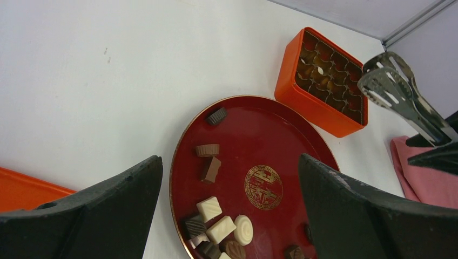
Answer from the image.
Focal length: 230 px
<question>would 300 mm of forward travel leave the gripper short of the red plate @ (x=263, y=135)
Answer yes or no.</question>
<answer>No.</answer>
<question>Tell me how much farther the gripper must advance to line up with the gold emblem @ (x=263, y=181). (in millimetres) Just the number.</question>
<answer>92</answer>
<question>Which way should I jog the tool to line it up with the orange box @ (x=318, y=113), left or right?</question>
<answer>right</answer>
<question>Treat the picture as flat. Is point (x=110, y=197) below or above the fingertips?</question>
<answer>Below.</answer>
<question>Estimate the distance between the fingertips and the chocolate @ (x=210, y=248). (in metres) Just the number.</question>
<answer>0.183</answer>
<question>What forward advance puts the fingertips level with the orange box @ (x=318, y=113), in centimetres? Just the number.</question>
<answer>22.5</answer>
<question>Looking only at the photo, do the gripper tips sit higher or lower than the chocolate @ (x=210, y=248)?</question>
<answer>Higher.</answer>
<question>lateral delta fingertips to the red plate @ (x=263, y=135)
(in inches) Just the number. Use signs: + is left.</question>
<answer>-2.2</answer>
